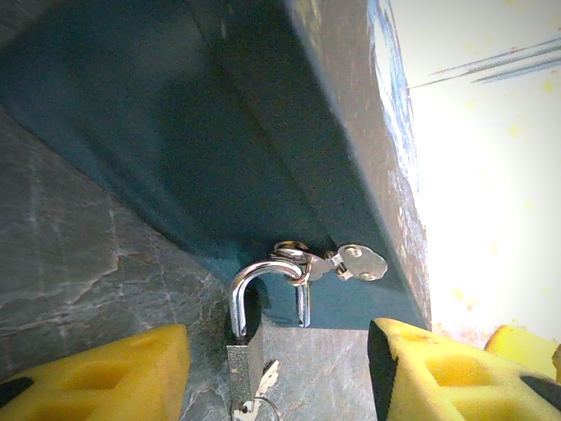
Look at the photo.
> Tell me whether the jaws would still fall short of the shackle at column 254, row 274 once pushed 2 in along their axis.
No
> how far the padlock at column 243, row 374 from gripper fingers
1.4 in
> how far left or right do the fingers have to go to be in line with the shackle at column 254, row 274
Left: 0.3 in
